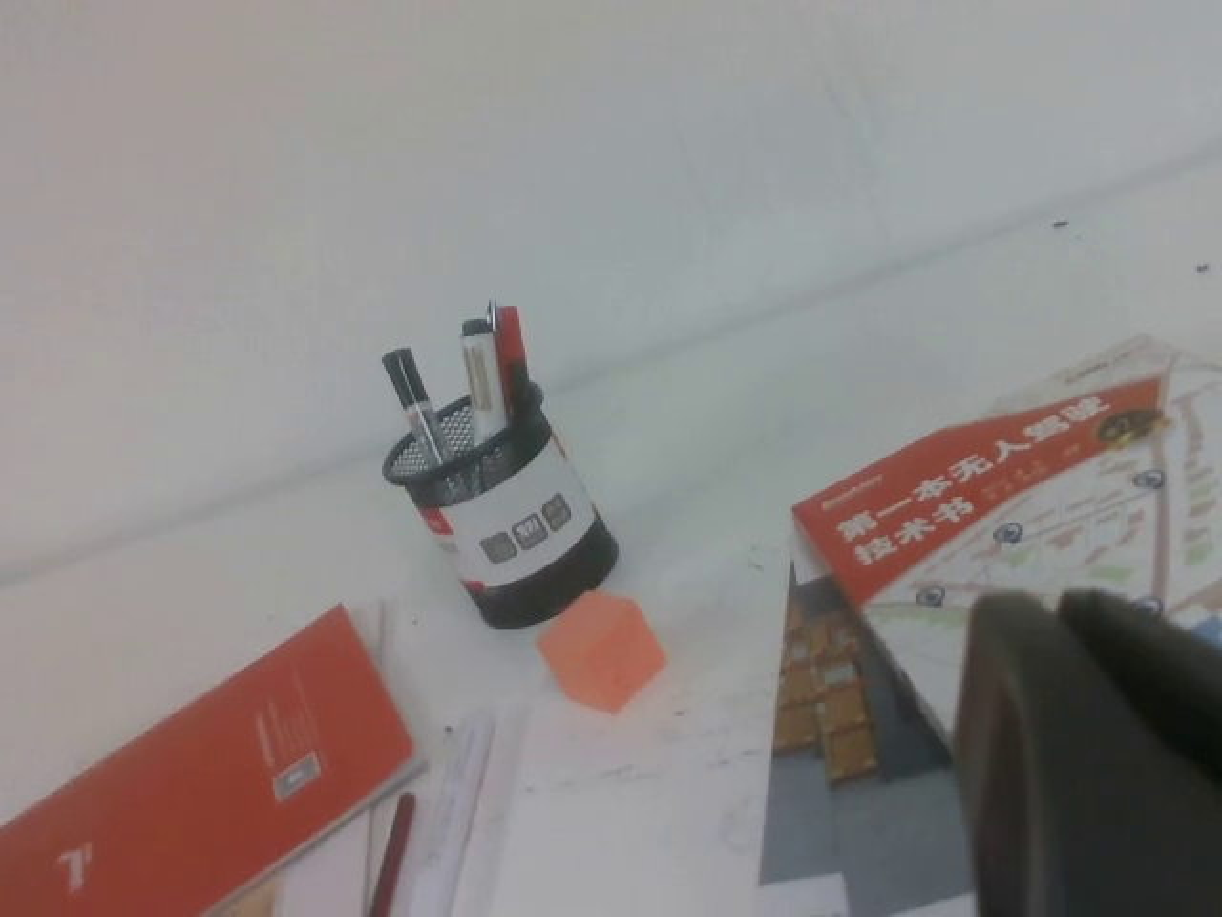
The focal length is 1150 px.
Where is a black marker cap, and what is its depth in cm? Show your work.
Position in the image: (401, 363)
Opposite edges: (395, 352), (414, 402)
Apparent span = sqrt((414 - 395)^2 + (402 - 352)^2) = 53 px
Real span: about 2.7 cm
Distance = focal length * real span / apparent span = 1150 * 2.7 / 53 = 58.6 cm
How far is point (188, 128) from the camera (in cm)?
81.4
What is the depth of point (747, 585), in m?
0.521
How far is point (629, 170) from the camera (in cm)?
77.1
